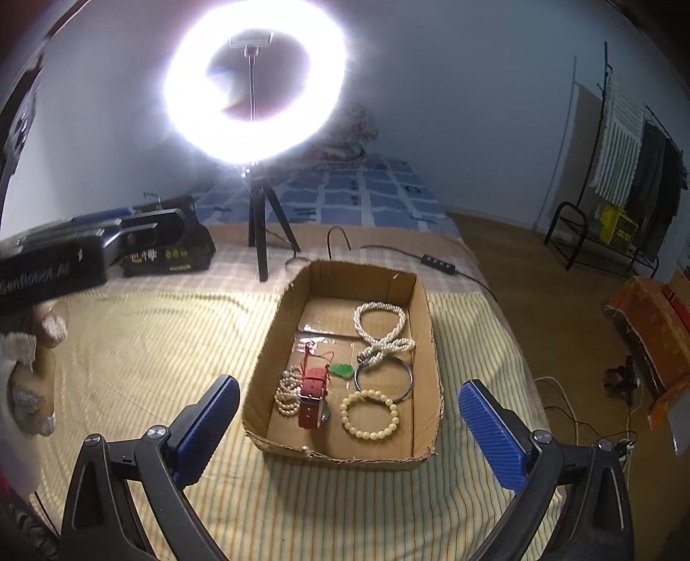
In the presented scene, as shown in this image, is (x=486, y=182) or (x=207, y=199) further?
(x=486, y=182)

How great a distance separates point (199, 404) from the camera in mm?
82

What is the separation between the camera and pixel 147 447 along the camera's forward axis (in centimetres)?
5.3

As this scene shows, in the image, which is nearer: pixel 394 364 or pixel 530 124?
pixel 394 364

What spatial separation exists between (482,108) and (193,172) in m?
1.660

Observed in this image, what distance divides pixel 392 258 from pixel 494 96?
1559 millimetres

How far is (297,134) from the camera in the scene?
0.338 meters

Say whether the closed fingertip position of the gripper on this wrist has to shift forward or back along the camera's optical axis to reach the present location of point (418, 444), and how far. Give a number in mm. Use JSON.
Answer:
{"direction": "forward", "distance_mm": 102}

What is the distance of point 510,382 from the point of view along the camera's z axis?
30.4cm

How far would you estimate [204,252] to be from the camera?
444 mm

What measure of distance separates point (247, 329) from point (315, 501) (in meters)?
0.242

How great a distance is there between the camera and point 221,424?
0.284 feet

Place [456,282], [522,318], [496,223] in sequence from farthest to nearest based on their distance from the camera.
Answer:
[496,223]
[522,318]
[456,282]

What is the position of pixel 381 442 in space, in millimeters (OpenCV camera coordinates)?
(35, 146, 243)

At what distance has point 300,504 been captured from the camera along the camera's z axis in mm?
193

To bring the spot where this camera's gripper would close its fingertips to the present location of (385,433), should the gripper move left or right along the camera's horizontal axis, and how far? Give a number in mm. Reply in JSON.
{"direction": "right", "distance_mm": 38}

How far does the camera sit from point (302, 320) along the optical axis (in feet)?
1.194

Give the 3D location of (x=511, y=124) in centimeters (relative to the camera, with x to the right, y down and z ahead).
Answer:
(107.2, -114.7, 119.5)

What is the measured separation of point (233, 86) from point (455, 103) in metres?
1.497

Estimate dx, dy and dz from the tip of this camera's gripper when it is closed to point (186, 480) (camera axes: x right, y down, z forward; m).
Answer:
(-0.051, 0.019, -0.073)

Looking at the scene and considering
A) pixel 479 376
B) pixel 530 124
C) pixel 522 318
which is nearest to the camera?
pixel 479 376

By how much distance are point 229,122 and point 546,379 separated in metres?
1.107

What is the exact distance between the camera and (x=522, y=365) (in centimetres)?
32.2

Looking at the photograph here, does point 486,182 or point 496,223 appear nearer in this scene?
point 486,182

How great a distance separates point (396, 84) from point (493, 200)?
1.030 m

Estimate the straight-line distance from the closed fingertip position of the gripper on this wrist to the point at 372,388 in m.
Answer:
0.180

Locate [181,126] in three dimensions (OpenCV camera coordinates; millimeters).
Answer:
(-255, -267, 284)
